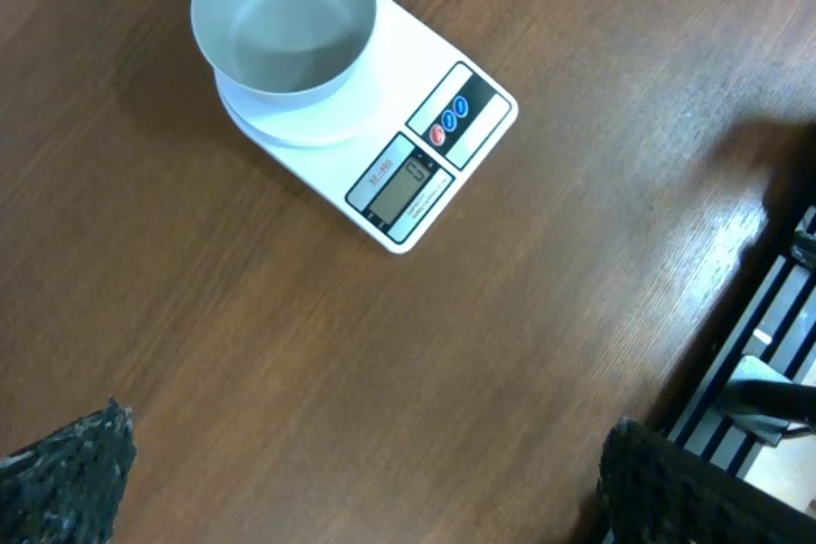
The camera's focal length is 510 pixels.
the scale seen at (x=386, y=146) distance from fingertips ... 30.8cm
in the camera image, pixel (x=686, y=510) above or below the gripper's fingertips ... below
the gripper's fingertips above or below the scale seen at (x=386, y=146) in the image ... below
